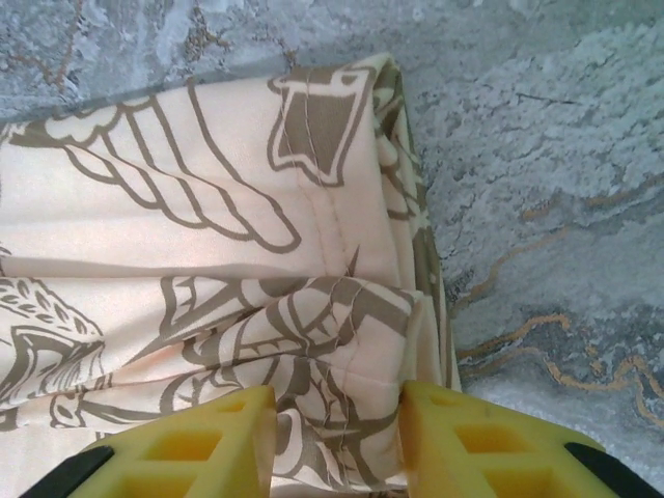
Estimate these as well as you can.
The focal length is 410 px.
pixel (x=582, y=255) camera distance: 9.5 cm
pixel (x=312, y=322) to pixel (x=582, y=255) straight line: 6.6 cm
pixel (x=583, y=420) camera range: 10.1 cm
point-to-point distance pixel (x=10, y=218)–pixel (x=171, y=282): 5.2 cm
